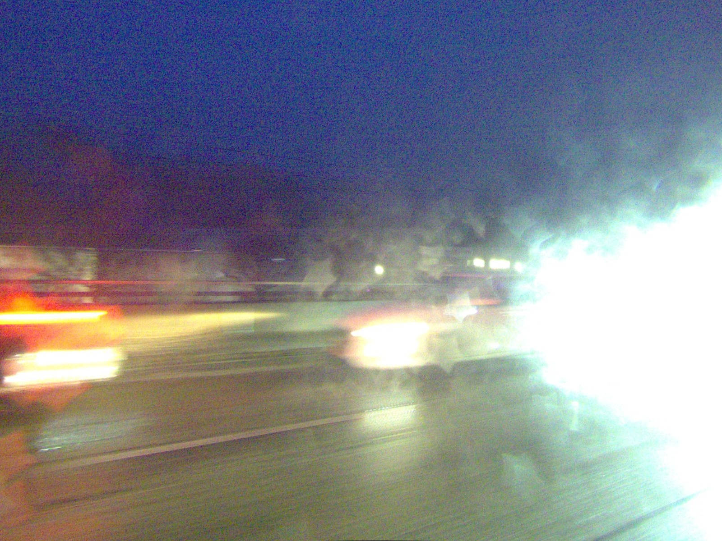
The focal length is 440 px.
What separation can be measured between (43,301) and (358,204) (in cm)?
3543

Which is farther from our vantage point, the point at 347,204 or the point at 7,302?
the point at 347,204

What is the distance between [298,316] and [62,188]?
1242 inches

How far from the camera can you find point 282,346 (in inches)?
299

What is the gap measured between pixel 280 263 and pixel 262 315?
29000 mm

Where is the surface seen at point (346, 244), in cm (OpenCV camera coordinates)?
(-116, -210, 3747)

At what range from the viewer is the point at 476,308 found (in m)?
6.43

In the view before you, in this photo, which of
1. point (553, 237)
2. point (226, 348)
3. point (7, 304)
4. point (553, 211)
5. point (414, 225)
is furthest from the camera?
point (414, 225)

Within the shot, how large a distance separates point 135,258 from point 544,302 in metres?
47.6

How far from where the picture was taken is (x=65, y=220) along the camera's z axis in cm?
3228

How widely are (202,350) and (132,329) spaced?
101cm

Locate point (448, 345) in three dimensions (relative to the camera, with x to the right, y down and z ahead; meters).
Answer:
(1.22, 1.00, 6.09)

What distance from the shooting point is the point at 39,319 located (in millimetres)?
4066

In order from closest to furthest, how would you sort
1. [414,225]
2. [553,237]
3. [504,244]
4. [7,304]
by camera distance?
[7,304]
[553,237]
[504,244]
[414,225]

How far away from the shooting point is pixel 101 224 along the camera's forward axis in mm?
32934

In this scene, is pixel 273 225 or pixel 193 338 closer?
pixel 193 338

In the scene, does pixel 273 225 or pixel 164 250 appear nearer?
pixel 273 225

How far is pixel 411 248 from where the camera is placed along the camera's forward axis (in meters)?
77.7

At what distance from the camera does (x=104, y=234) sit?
33.1 metres

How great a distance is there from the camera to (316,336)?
7.93 meters

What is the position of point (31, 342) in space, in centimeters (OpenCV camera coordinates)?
(-283, 60, 396)

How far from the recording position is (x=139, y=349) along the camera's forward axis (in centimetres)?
673

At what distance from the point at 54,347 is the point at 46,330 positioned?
0.17 m
